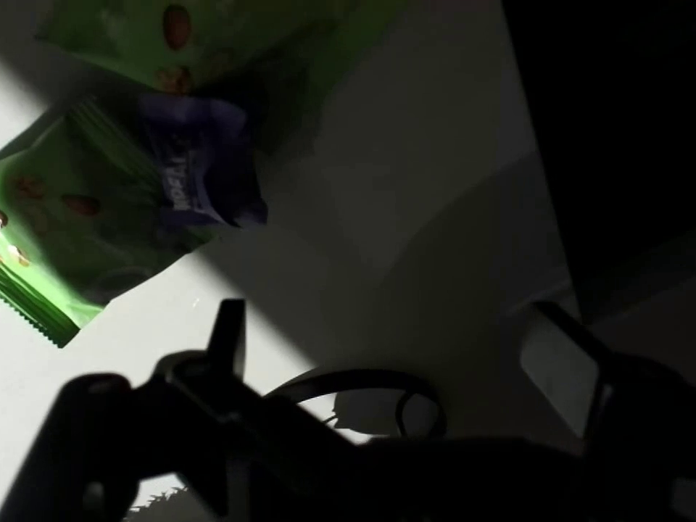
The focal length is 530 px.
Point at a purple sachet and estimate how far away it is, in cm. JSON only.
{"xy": [206, 159], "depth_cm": 20.7}
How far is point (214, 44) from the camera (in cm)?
18.6
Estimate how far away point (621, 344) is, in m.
0.411
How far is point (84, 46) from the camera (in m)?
0.175
